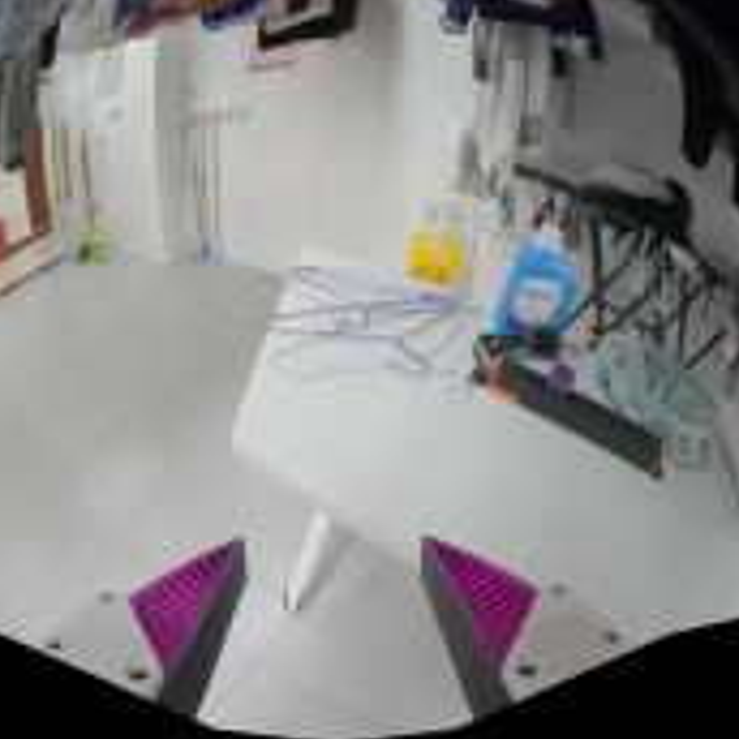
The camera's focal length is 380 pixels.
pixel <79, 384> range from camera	1.442 m
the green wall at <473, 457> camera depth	Not found
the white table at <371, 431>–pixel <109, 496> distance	1.174 m
